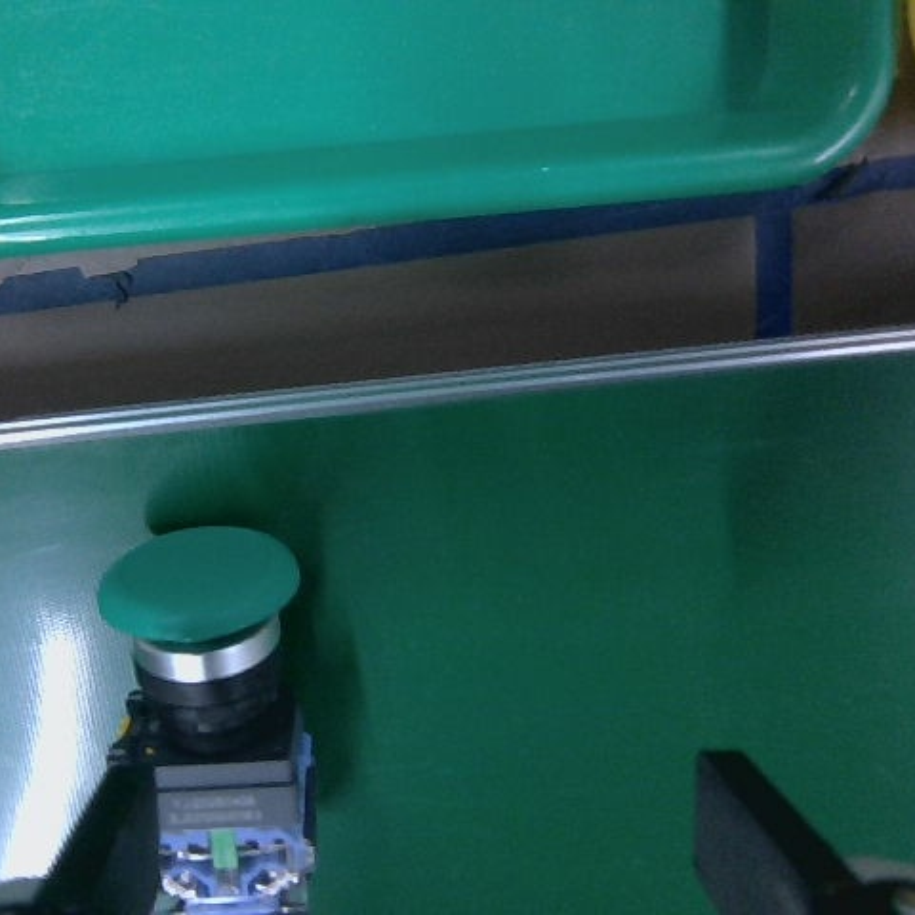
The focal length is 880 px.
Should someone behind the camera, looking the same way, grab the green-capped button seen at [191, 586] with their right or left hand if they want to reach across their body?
right

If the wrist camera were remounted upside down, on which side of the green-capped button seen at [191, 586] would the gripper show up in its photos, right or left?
left

